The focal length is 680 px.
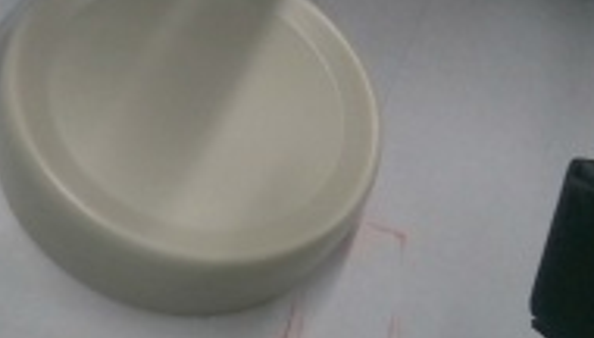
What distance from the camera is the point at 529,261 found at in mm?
177

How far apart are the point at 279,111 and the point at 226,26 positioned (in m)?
0.02

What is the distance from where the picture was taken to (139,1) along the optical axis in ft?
0.50

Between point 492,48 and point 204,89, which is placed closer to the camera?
point 204,89

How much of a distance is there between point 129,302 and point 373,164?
5.9 cm

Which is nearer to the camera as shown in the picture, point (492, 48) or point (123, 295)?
point (123, 295)

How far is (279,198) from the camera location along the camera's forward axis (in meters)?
0.14

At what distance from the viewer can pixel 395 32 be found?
20.3cm

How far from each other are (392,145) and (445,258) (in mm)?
31

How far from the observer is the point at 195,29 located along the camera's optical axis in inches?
6.10

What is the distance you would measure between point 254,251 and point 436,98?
0.08 m

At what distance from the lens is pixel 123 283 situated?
129 millimetres

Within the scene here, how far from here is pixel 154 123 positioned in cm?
13.8

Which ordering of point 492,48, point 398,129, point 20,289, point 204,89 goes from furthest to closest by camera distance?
point 492,48 > point 398,129 > point 204,89 > point 20,289

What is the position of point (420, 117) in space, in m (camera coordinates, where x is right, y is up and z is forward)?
(0.031, 0.013, 0.190)

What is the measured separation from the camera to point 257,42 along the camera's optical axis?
0.16 meters

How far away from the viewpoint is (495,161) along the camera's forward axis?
191 mm

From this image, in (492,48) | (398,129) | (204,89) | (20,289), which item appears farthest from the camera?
(492,48)

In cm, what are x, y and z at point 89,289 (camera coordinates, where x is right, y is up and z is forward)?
(-4.2, -2.4, 13.1)

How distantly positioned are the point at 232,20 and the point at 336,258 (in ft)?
0.19

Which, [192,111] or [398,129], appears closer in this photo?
[192,111]

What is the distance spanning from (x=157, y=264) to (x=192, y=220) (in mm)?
11

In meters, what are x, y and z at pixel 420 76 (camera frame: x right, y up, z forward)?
(0.032, 0.024, 0.197)
